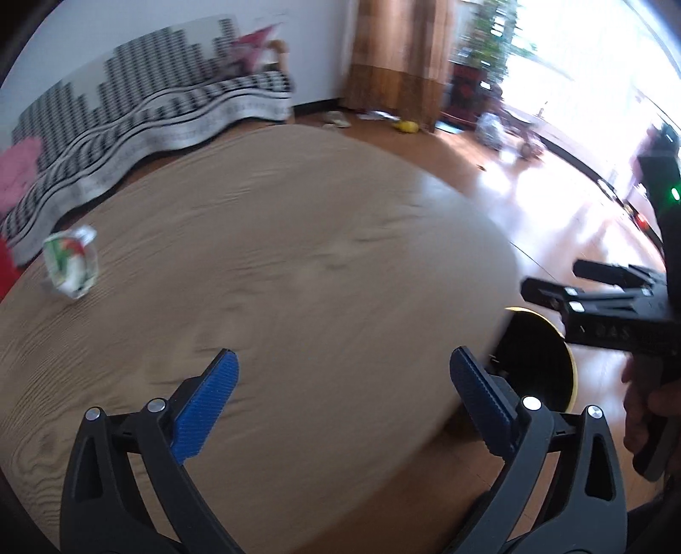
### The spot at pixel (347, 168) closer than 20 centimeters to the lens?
No

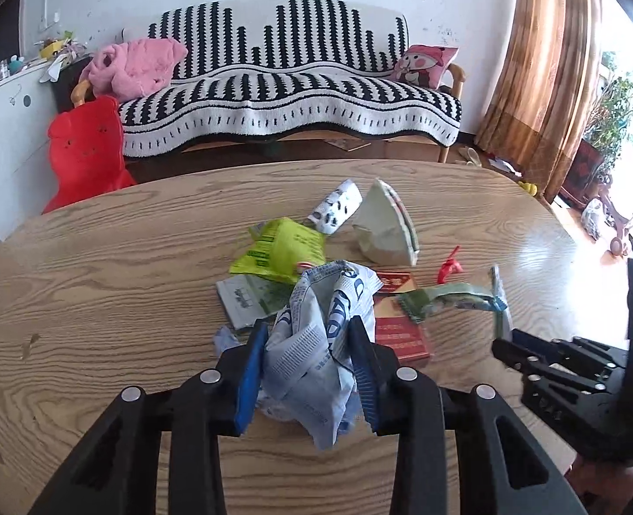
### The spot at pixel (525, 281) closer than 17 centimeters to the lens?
No

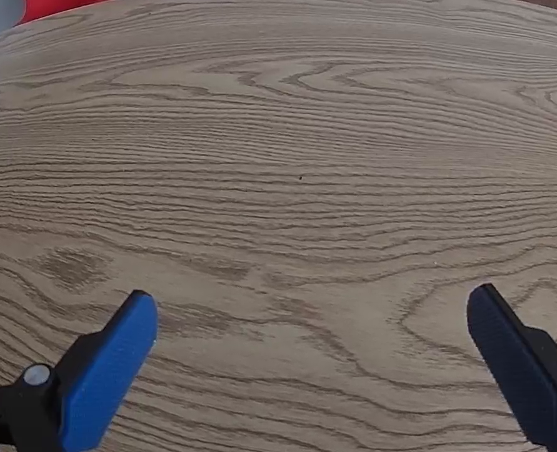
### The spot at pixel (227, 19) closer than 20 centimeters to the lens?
No

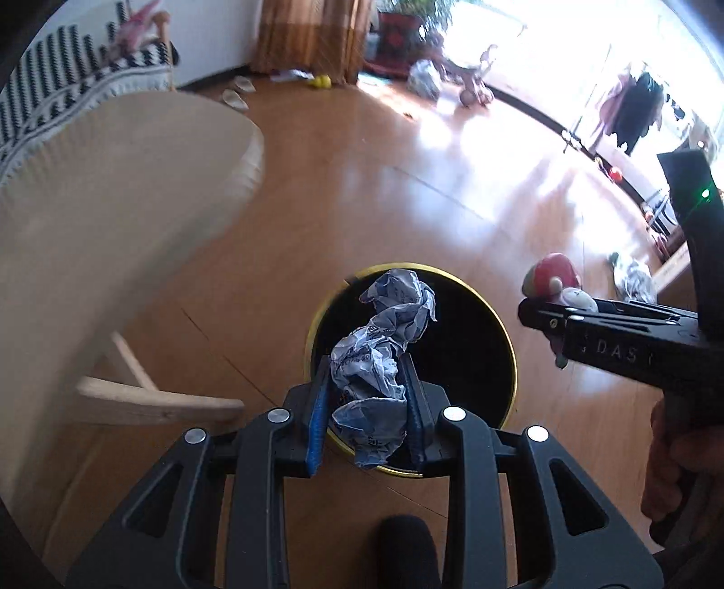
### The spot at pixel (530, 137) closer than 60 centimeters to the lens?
No

